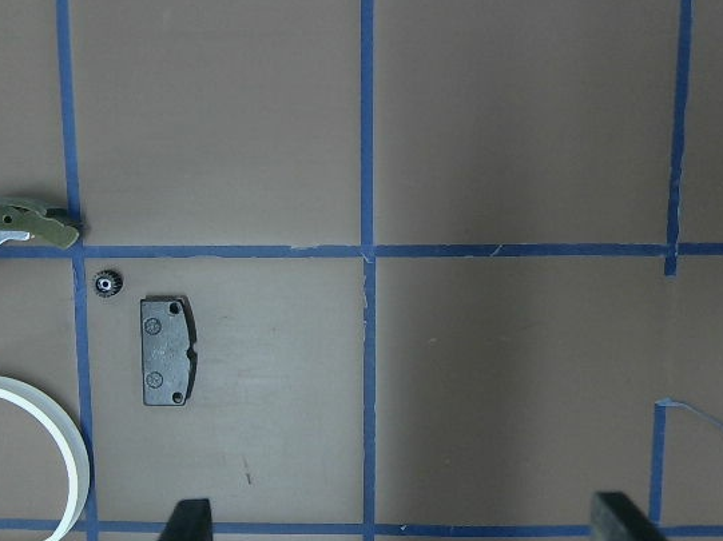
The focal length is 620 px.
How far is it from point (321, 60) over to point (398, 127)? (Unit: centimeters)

8.0 centimeters

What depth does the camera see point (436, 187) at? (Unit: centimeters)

49.9 centimeters

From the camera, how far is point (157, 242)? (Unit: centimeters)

50.6 centimeters

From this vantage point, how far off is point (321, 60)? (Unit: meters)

0.491 meters

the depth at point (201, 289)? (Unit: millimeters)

509 millimeters

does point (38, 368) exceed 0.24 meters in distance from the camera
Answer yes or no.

yes

